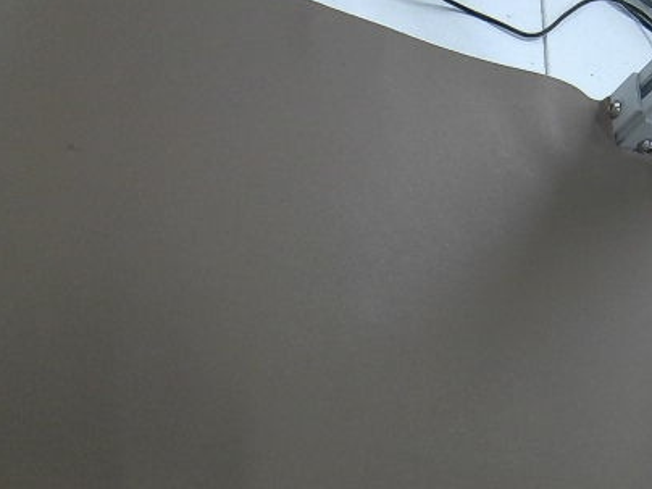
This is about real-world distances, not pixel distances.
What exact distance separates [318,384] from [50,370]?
0.089m

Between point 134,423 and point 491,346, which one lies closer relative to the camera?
point 134,423

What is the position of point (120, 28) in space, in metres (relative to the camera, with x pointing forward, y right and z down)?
(0.321, -0.083, -0.087)

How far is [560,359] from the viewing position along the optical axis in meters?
0.311

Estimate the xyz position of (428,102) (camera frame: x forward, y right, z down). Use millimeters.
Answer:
(359, 49, -67)

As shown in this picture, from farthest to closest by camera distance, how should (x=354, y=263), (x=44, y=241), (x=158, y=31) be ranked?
(x=158, y=31) > (x=354, y=263) > (x=44, y=241)

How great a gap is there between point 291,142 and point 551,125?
143mm

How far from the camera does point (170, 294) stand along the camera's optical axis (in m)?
0.271

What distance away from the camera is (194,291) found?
0.274 m

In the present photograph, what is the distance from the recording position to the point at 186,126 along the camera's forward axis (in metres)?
0.308

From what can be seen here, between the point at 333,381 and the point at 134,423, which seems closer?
the point at 134,423

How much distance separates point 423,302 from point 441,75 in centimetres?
12.8

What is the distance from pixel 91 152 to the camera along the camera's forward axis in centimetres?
28.9

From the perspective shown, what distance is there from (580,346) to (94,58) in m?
0.232

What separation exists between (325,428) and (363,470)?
0.066ft

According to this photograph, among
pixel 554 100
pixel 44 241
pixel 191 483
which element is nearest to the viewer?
pixel 191 483

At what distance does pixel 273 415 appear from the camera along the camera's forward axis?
260mm

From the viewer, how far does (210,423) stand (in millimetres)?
252

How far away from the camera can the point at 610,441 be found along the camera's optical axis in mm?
299

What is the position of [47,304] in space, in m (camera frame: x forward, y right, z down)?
(0.256, -0.091, 0.020)

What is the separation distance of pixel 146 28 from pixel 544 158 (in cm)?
19.2

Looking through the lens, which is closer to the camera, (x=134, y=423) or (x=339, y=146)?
(x=134, y=423)

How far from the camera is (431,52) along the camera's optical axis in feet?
1.237
